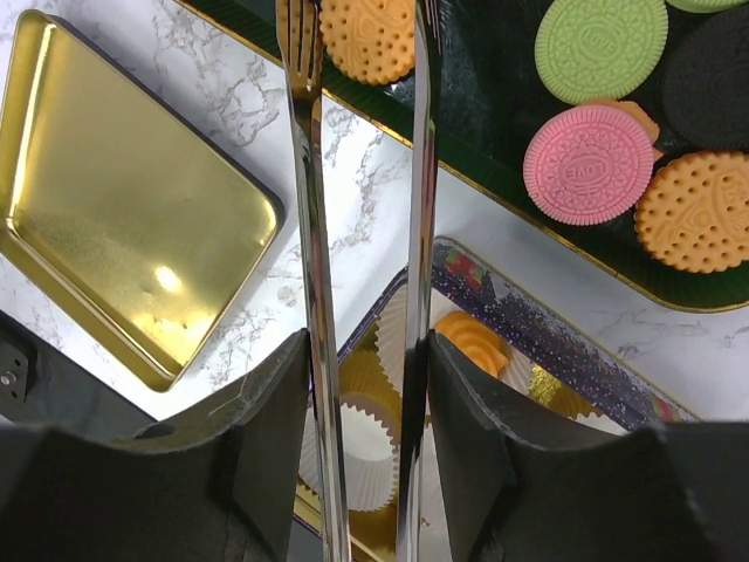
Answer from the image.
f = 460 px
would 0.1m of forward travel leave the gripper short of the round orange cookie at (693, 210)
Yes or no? No.
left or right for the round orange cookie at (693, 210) Right.
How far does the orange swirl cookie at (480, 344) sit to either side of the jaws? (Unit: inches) Right by 2.1in.
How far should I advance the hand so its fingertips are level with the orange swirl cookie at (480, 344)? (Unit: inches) About 1.5in.
